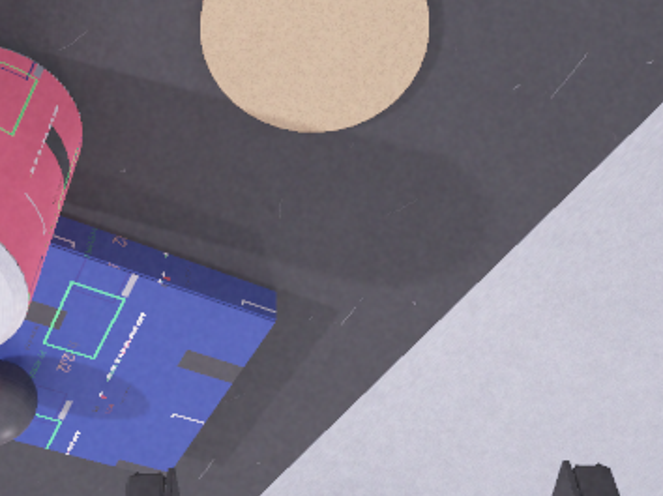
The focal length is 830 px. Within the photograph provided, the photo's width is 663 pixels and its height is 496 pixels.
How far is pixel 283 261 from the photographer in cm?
42.1

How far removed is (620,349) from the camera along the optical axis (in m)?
1.87

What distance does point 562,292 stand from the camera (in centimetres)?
175.0

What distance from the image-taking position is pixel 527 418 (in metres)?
2.03

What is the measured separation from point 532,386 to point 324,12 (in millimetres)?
1736

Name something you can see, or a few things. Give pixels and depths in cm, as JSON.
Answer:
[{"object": "book", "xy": [83, 337], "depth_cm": 42.1}, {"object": "coaster", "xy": [315, 25], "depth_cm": 33.3}]

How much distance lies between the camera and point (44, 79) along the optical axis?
0.34 m

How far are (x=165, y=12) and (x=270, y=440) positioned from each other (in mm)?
287

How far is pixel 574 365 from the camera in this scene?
75.01 inches

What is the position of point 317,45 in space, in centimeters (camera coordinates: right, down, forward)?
(-0.6, -8.3, 33.9)

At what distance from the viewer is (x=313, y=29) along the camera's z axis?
13.14 inches

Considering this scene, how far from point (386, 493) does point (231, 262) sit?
191.7 cm

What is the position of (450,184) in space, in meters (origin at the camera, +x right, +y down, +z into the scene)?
(0.056, -0.030, 0.393)

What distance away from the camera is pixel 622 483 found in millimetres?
2229

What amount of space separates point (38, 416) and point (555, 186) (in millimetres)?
303
